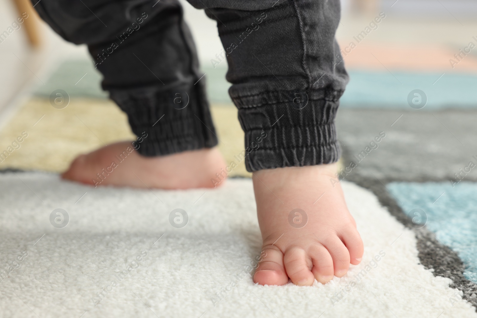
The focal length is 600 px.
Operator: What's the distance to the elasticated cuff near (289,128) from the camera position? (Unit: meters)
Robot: It's roughly 0.401 meters from the lens.
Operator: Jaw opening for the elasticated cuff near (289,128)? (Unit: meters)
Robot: Approximately 0.060 meters.
